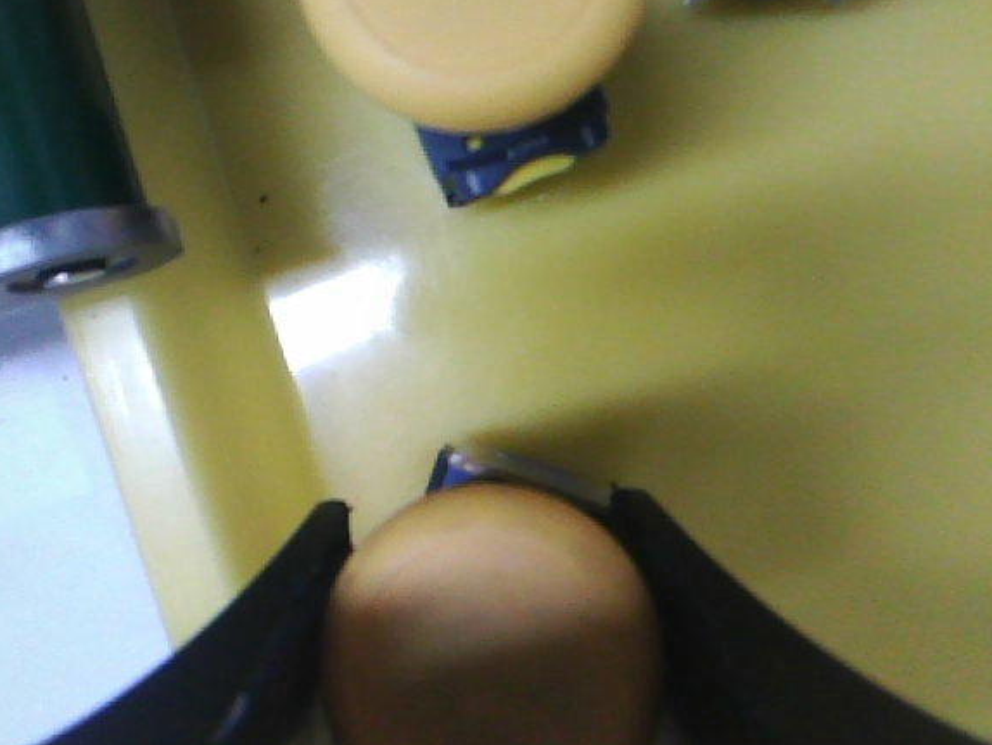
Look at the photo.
How much more must the gripper move forward for its fingers to be level with the yellow tray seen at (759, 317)?
[1] 5.7 cm
[2] 9.1 cm
1

How far would the fingers have to move in a straight line to touch the yellow button?
[1] 6.9 cm
[2] 10.3 cm
1

Sideways and up-down adjustment to point the claw at the yellow tray?
[1] left by 5.1 cm and up by 1.6 cm
[2] right by 5.1 cm and up by 1.6 cm
2

